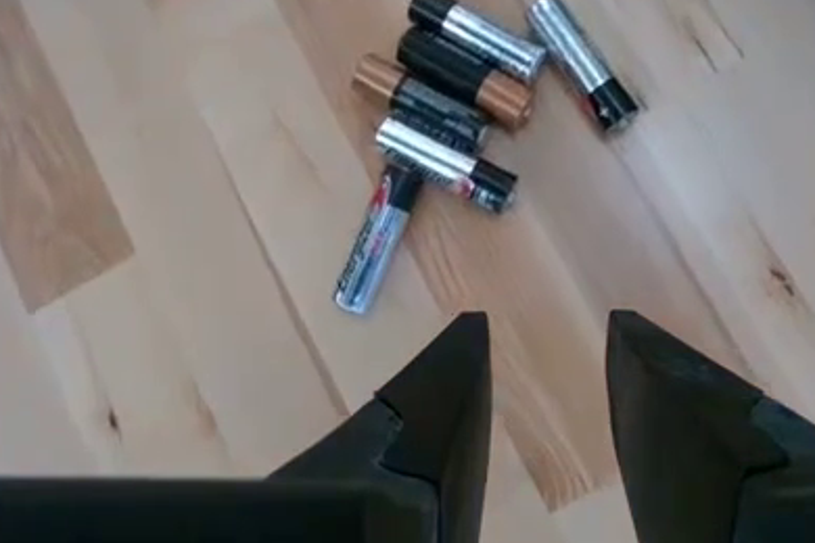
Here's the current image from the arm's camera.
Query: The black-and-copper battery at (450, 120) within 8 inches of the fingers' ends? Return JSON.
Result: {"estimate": true}
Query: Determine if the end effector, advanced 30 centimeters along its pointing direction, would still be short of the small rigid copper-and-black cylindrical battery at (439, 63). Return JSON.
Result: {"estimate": false}
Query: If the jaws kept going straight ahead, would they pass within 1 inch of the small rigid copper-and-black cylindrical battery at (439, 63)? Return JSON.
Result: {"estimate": false}
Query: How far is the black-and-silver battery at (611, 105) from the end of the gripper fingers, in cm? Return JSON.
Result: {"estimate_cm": 12.7}
